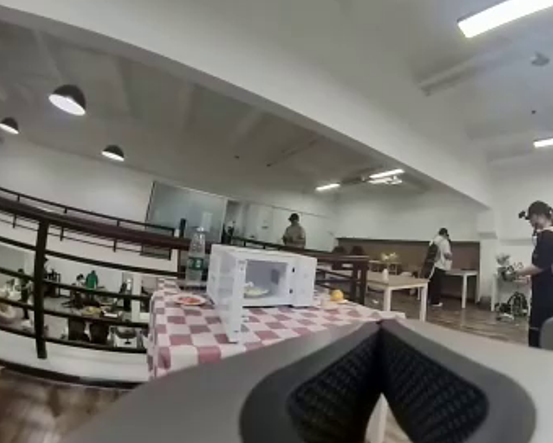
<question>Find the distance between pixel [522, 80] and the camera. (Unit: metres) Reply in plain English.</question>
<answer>The photo places pixel [522, 80] at a depth of 1.75 metres.</answer>
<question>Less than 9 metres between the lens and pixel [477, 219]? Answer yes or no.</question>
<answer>Yes</answer>
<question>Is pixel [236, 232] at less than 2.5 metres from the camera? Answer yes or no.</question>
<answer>No</answer>
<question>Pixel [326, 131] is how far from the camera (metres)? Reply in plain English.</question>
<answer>The range from the camera to pixel [326, 131] is 2.24 metres.</answer>
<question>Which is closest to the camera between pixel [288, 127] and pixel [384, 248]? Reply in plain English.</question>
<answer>Comparing pixel [288, 127] and pixel [384, 248], the smaller distance from the camera belongs to pixel [288, 127].</answer>
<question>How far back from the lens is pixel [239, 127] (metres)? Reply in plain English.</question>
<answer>The camera sees pixel [239, 127] at a depth of 4.69 metres.</answer>
